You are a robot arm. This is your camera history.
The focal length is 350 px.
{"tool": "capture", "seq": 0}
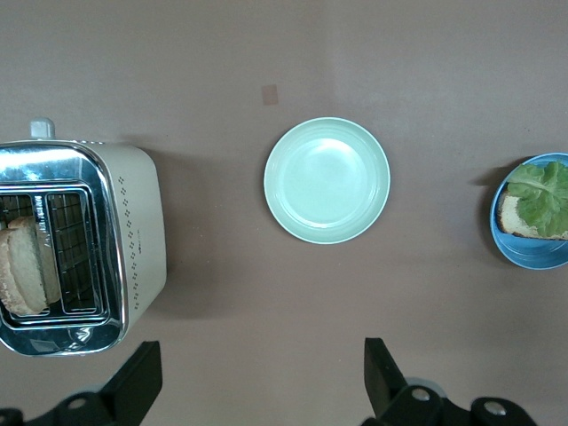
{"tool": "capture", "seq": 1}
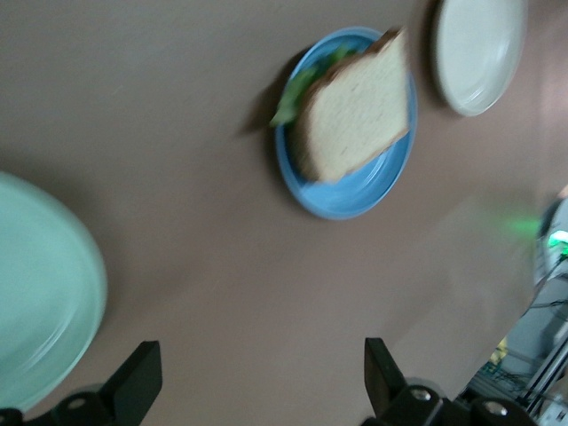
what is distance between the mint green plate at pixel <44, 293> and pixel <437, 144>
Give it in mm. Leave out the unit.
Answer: 516
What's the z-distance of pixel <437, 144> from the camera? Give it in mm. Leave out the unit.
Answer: 517
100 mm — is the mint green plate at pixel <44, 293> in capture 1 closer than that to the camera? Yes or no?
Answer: No
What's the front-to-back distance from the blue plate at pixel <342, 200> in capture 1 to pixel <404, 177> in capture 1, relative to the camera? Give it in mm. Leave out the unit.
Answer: 72
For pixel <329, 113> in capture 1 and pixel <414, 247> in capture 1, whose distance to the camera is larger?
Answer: pixel <414, 247> in capture 1
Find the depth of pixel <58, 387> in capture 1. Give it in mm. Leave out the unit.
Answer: 298
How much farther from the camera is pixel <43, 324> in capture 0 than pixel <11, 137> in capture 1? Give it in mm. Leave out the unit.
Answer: 152
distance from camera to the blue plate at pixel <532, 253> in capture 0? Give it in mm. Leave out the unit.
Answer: 598
